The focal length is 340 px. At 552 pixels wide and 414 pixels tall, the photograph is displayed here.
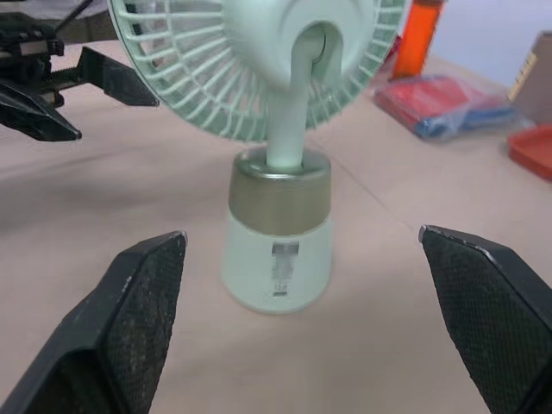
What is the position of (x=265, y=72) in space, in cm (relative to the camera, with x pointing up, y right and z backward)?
(5.6, -0.5, -14.3)

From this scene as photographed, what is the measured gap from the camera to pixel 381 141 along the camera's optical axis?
40.4 cm

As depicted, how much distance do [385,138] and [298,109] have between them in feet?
0.89

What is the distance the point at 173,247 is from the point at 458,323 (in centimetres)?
7.3

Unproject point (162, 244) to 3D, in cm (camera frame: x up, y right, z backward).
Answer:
(-0.9, -2.8, -8.3)

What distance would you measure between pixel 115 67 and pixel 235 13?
0.545ft

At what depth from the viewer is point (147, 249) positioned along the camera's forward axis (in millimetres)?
77

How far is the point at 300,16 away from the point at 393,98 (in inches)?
13.99

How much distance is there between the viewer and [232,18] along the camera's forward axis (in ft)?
0.44

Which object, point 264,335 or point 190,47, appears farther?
point 264,335

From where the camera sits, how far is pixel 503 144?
0.41 meters

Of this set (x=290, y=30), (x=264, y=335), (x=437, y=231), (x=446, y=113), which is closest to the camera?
(x=437, y=231)

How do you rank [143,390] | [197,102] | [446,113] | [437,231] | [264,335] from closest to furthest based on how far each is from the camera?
[143,390] → [437,231] → [197,102] → [264,335] → [446,113]

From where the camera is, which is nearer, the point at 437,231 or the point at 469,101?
the point at 437,231

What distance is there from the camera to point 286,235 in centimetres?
19.8

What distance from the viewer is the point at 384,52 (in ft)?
0.60

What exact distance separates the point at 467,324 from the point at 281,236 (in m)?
0.13

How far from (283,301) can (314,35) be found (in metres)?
0.16

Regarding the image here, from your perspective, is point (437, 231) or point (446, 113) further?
point (446, 113)

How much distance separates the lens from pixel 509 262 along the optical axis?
2.72 inches

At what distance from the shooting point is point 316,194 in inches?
7.70

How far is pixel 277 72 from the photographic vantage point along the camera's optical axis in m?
0.14

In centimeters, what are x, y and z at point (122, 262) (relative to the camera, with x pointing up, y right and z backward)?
(-1.2, -3.3, -7.2)
